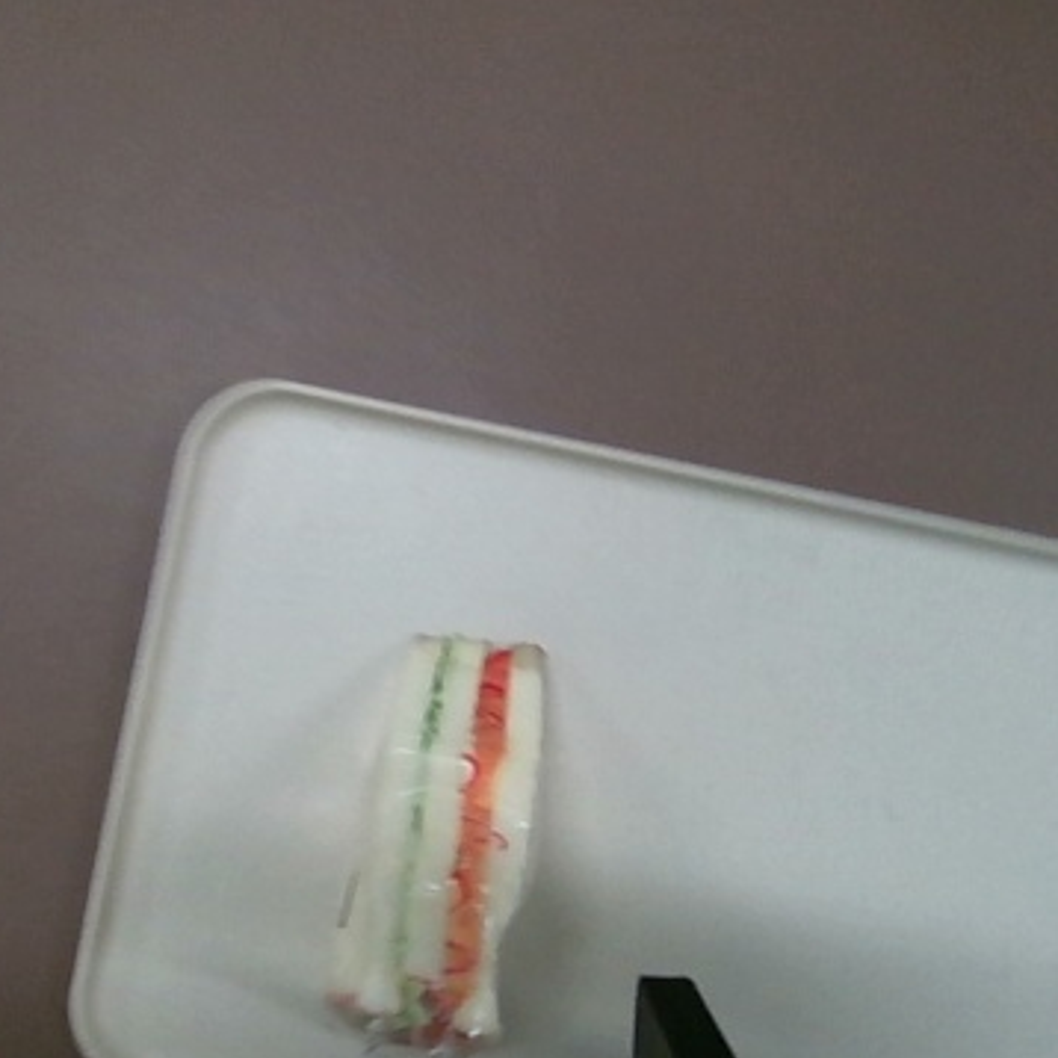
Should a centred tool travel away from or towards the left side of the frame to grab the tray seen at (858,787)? away from
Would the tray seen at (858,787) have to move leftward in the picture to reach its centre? yes
